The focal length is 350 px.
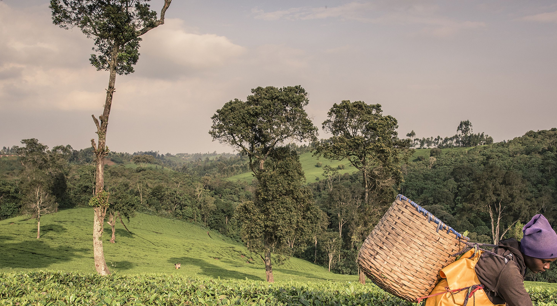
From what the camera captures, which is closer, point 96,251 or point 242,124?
point 96,251

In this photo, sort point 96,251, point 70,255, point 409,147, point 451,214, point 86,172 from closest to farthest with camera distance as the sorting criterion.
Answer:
point 96,251 → point 409,147 → point 70,255 → point 451,214 → point 86,172

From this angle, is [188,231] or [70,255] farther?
[188,231]

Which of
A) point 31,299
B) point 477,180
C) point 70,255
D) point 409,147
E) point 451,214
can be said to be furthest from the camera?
point 451,214

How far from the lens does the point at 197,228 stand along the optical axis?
67.1m

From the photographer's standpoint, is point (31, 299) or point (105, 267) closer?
point (31, 299)

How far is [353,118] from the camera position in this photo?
18893 mm

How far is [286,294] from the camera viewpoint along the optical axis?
217 inches

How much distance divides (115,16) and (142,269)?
71.8ft

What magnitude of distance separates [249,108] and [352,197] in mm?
54448

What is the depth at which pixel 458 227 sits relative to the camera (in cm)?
4604

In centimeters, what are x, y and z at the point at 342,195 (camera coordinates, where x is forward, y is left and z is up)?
(6777, -1293, -842)

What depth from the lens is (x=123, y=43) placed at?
15591 mm

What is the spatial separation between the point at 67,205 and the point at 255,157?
58.3m

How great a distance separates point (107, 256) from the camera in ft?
116

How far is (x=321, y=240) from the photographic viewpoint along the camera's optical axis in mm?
60262

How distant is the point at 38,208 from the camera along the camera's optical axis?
3991 cm

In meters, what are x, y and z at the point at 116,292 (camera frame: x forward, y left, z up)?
(6.24, 2.67, -2.36)

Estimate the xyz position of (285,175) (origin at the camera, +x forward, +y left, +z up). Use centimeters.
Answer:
(1981, -48, -132)

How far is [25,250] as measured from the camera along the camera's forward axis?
112ft

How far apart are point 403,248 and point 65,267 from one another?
104 ft

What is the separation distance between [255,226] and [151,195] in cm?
6267

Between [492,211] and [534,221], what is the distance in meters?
47.4
